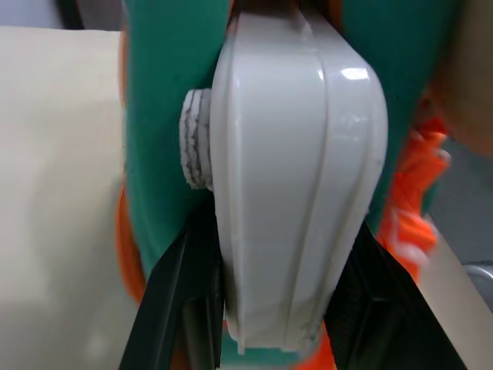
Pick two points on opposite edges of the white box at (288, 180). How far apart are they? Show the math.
Actual size ≈ 3.8 cm
Edges: (189, 180), (377, 180)
Size in pixels = 377 - 189 = 188 px
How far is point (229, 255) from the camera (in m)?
0.063
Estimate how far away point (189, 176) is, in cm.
6.5
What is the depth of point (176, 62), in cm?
6.7
